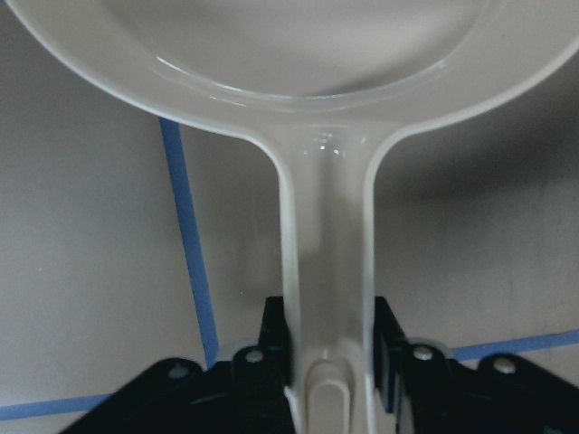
In this picture, how far from the camera is the surface at (522, 234)? 254 mm
Which is the far one, the surface at (212, 400) or the surface at (564, 240)? The surface at (564, 240)
Give the depth of the surface at (340, 75) relative to the camera. 191 mm
